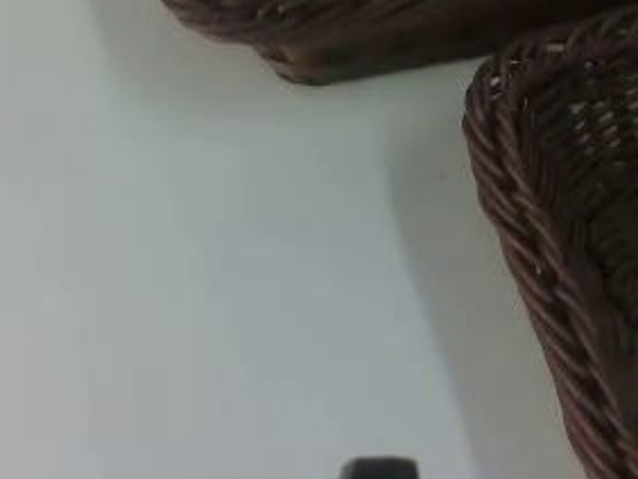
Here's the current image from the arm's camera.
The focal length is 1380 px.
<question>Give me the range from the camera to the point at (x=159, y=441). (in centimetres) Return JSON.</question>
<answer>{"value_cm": 43.4}</answer>
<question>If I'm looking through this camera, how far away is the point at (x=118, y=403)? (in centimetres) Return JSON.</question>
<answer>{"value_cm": 44.1}</answer>
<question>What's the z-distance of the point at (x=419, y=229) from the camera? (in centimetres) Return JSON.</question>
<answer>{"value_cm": 46.5}</answer>
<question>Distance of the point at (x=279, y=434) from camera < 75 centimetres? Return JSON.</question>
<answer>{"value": true}</answer>
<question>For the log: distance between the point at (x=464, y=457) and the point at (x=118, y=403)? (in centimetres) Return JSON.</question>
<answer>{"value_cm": 10.9}</answer>
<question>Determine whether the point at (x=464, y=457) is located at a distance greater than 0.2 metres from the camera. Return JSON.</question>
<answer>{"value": true}</answer>
